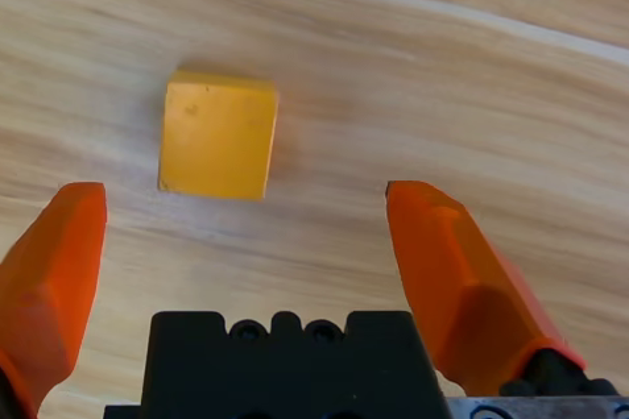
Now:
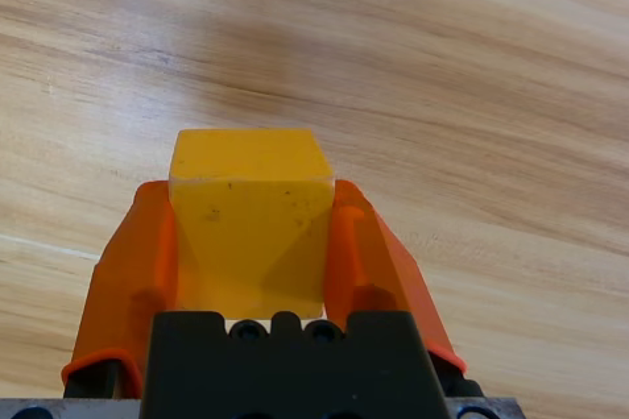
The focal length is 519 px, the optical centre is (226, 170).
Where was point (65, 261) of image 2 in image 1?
hidden
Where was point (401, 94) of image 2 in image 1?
hidden
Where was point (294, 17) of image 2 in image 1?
[331, 198]
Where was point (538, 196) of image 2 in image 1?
hidden
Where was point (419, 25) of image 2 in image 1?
hidden
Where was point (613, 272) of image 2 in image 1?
out of view
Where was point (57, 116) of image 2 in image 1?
[109, 284]
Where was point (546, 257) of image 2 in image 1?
hidden
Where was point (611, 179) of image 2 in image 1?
out of view
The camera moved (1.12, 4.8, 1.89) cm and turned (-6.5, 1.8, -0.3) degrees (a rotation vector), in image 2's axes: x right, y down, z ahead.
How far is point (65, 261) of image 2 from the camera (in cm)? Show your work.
Same point in image 1: hidden, so can't triangulate
Depth ~ 25.0 cm
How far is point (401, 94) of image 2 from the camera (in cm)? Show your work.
Same point in image 1: hidden, so can't triangulate
Depth ~ 21.9 cm
